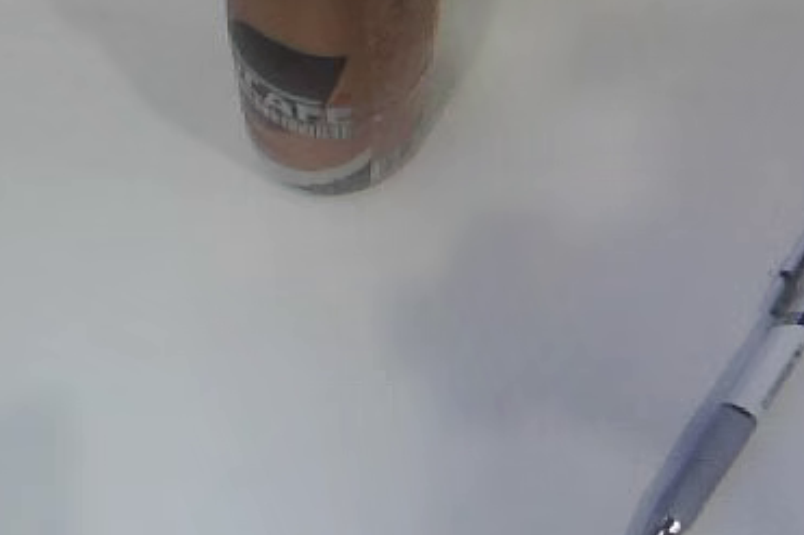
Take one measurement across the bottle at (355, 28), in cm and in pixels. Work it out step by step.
Actual span: about 5.3 cm
Endpoints: (230, 28), (434, 28)
Span in pixels = 434 - 230 = 204 px
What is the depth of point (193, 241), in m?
0.347
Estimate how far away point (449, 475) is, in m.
0.326
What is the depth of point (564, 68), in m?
0.360
